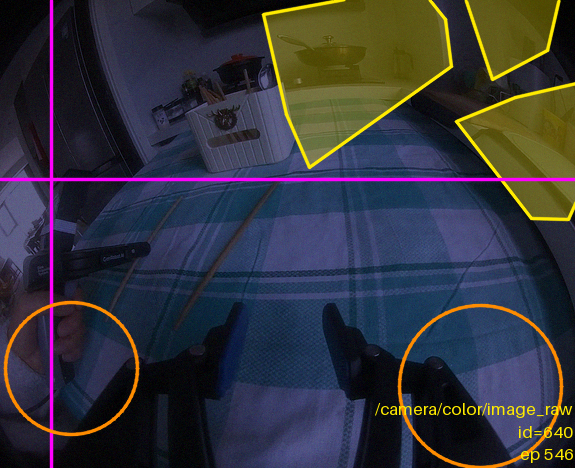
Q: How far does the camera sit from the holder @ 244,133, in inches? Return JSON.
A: {"answer_in": 12.4}
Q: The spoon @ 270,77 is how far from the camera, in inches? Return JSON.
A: {"answer_in": 12.4}
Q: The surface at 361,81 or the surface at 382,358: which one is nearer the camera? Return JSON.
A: {"answer": "surface at 382,358"}
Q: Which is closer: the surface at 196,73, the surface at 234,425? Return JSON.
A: {"answer": "surface at 234,425"}
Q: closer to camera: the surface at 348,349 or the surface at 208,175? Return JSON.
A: {"answer": "surface at 348,349"}
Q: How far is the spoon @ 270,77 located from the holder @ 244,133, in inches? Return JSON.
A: {"answer_in": 5.3}
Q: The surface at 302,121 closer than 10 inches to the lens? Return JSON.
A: {"answer": false}
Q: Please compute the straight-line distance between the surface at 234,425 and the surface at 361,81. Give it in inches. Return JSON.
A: {"answer_in": 38.4}
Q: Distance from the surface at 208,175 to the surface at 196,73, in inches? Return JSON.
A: {"answer_in": 45.9}
